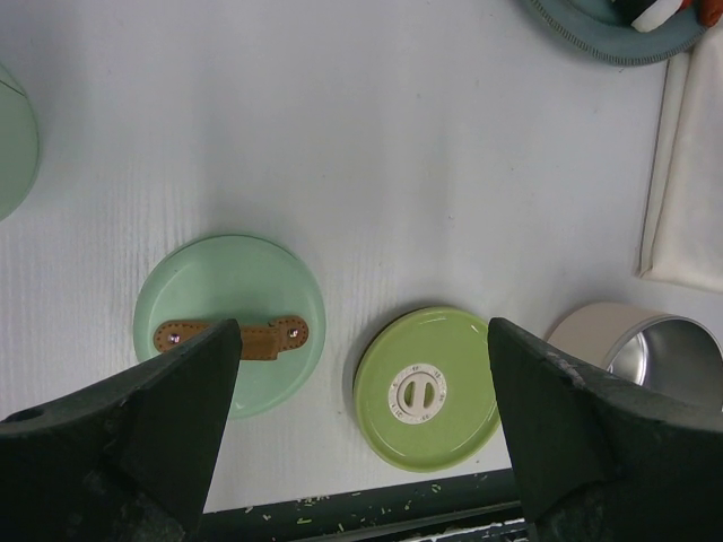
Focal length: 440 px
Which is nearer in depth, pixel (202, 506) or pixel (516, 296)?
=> Pixel (202, 506).
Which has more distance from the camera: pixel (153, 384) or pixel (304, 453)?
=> Pixel (304, 453).
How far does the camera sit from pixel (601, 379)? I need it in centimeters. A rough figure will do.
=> Roughly 9 centimeters.
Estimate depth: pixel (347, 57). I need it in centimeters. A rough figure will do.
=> Roughly 27 centimeters.
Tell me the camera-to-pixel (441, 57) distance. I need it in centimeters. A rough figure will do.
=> Roughly 28 centimeters.
